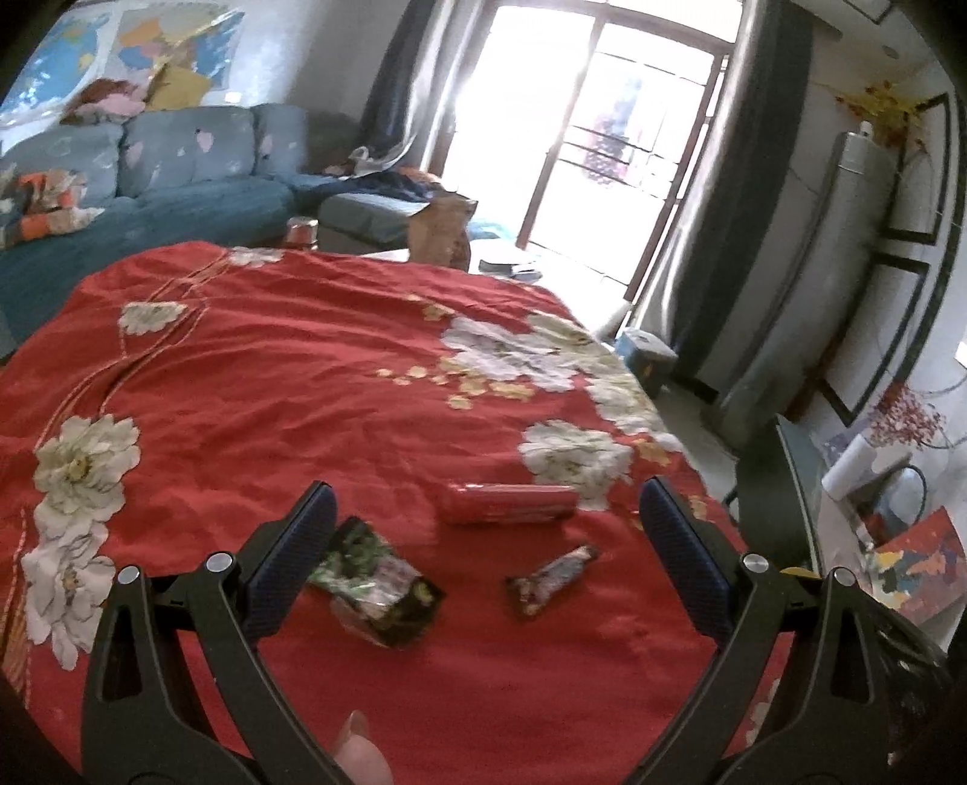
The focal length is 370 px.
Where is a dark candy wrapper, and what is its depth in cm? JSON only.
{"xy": [553, 580], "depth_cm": 20.3}
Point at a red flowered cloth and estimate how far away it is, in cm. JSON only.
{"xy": [303, 393], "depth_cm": 28.0}
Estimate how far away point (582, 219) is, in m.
2.132
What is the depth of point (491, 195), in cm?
231.5
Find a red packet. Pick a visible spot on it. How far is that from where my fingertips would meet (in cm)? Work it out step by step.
Where the fingertips would meet: at (483, 481), depth ≈ 13.1 cm
Red packet: at (508, 505), depth ≈ 23.1 cm
Forward = object depth - fingertip depth = 23.1 - 13.1 = 10.0 cm
Right of the fingertips ≈ 1.6 cm
Down from the fingertips ≈ 4.3 cm
Straight-line distance = √(forward² + right² + down²) = √(10.0² + 1.6² + 4.3²) = 11.0 cm
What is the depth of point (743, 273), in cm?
151.0
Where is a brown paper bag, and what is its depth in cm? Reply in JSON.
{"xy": [442, 233], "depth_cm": 88.5}
